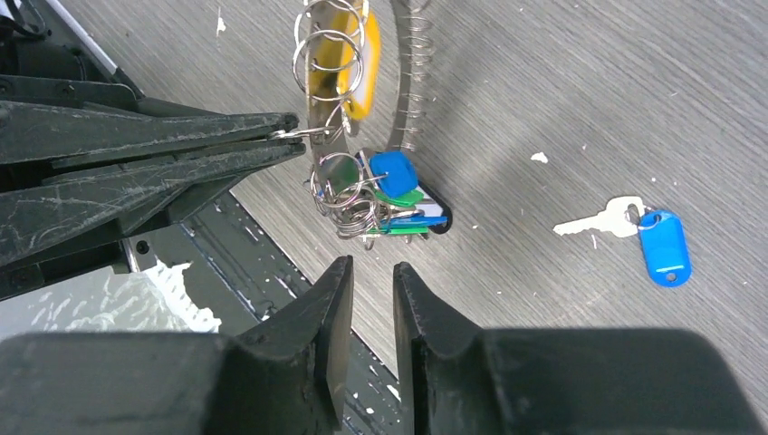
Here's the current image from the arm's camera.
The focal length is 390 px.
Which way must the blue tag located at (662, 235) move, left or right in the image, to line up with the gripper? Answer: left
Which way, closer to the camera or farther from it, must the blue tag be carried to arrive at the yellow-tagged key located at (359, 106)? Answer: closer
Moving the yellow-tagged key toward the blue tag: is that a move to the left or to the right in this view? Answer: right
